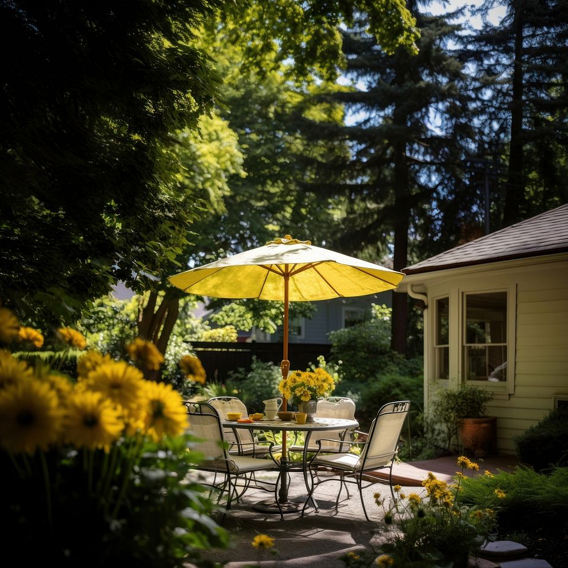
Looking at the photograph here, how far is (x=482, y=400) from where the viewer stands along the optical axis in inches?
359

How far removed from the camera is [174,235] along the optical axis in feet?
16.1

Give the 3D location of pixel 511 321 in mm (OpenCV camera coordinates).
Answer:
(3325, 553, 9029)

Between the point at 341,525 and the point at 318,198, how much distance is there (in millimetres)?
13799

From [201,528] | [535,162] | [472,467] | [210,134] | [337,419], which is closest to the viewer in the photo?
[201,528]

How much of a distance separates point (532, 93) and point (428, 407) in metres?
11.6

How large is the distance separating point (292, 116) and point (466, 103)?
4.86 m

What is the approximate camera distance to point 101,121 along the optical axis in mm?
4778

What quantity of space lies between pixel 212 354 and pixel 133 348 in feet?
48.4

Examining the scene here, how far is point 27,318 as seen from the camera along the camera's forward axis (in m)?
3.92

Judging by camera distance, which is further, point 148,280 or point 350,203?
point 350,203

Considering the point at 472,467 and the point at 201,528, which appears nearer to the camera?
the point at 201,528

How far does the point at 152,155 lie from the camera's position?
4.79m

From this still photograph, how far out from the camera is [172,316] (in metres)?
15.5

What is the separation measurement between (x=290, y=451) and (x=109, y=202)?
4.50 metres

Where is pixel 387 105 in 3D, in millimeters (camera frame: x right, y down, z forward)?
(2893, -4995, 17331)

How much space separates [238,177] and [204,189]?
650cm

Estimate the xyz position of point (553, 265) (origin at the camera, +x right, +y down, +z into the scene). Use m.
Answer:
(3.66, -0.25, 8.40)

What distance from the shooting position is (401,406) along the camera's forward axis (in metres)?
6.34

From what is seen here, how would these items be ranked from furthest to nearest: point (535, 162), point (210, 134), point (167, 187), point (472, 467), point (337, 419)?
point (535, 162), point (210, 134), point (337, 419), point (167, 187), point (472, 467)

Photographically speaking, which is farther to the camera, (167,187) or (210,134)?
(210,134)

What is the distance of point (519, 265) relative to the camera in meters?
8.61

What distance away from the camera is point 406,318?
654 inches
